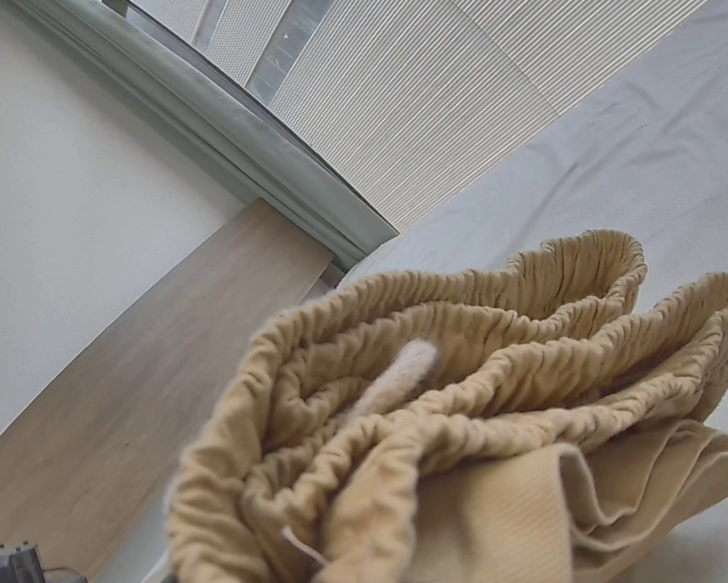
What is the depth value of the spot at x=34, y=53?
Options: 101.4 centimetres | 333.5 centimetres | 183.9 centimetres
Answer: 101.4 centimetres
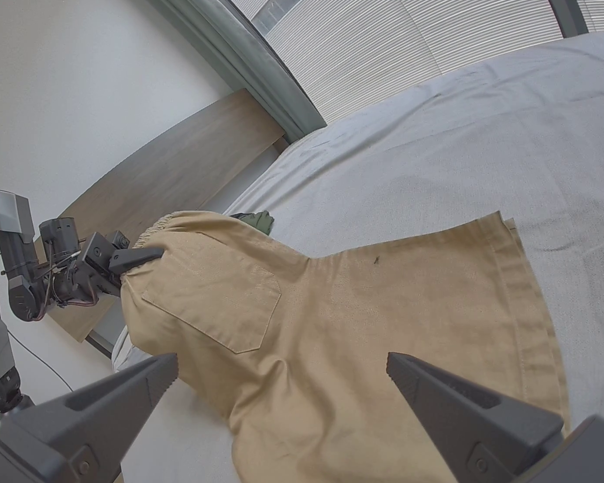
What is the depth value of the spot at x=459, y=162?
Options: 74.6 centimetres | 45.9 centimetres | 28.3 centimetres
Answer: 28.3 centimetres
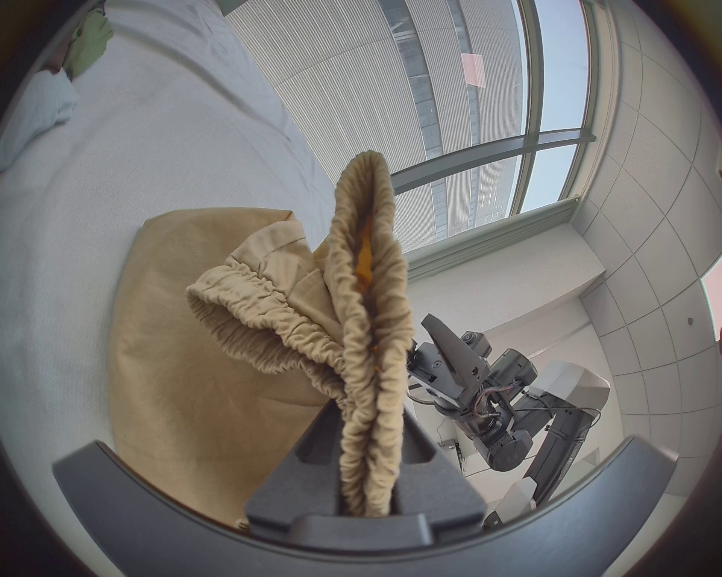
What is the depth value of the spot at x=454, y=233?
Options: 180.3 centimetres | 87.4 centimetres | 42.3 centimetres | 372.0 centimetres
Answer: 180.3 centimetres
